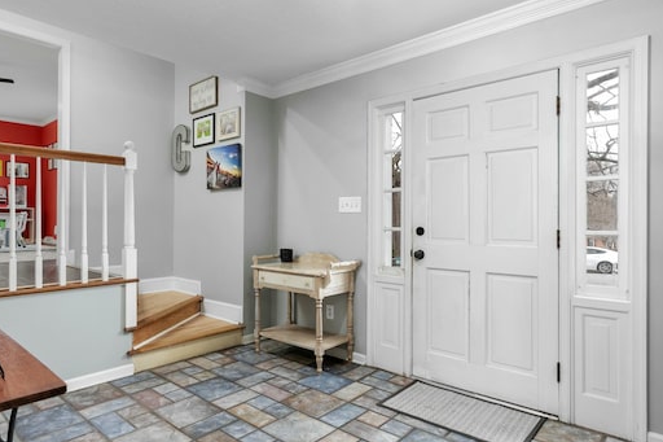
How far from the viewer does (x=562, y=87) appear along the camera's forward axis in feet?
8.37

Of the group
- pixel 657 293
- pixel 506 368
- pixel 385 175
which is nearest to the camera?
pixel 657 293

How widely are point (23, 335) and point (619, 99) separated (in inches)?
150

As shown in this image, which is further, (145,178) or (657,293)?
(145,178)

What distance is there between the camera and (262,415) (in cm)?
247

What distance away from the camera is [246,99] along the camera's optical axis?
151 inches

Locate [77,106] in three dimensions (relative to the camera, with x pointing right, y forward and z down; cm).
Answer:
(-246, 389, -110)

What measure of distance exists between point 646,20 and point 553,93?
0.52 metres

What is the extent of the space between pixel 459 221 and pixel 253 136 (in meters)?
2.00

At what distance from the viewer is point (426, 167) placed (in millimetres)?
3093

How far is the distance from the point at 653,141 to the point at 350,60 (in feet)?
6.75

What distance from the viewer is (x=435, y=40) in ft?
9.80

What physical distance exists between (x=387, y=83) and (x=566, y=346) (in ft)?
7.00

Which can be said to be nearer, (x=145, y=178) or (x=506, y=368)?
(x=506, y=368)

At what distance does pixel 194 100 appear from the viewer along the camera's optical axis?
14.3 ft

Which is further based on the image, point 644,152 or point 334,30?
point 334,30

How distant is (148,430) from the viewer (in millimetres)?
2238

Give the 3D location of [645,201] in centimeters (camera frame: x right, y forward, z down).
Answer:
(160, 230, -10)

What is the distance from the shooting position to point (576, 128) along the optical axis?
8.27 feet

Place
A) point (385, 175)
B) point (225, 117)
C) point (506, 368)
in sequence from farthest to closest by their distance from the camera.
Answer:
1. point (225, 117)
2. point (385, 175)
3. point (506, 368)

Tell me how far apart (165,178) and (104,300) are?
6.44 feet

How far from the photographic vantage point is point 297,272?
10.7ft

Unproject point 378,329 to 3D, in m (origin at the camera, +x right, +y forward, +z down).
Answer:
(0.36, 3.34, 0.85)
